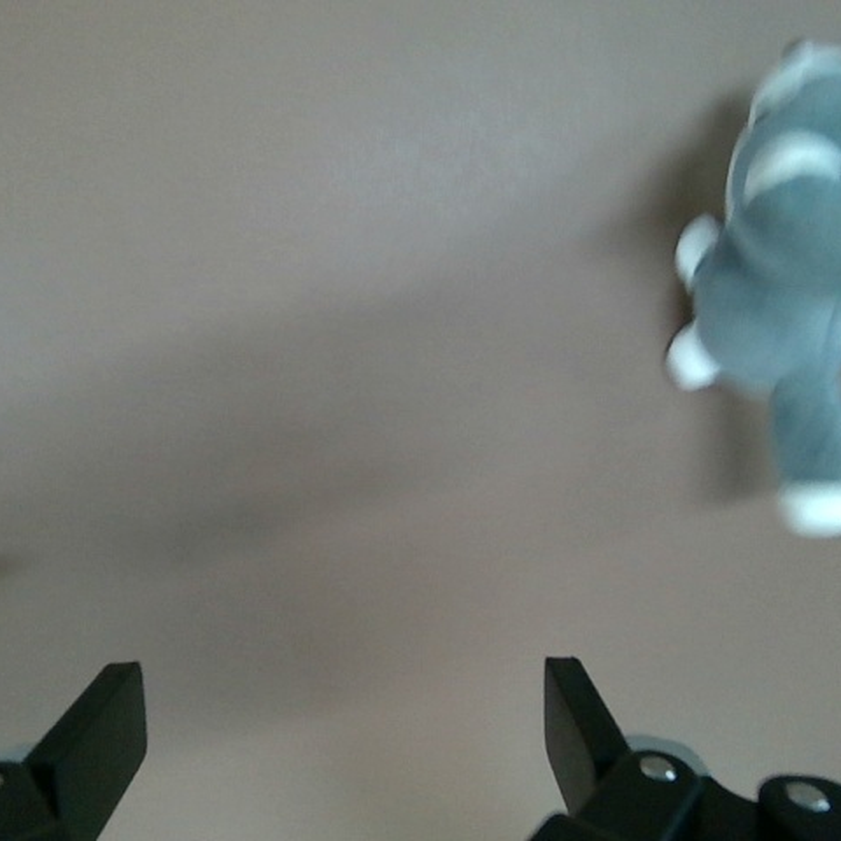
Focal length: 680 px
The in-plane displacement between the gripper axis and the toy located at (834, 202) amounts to 22.3cm right and 14.6cm up.
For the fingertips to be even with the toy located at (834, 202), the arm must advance 17.0cm.
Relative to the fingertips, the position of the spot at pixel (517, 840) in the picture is lower.
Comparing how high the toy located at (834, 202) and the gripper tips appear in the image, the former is higher.
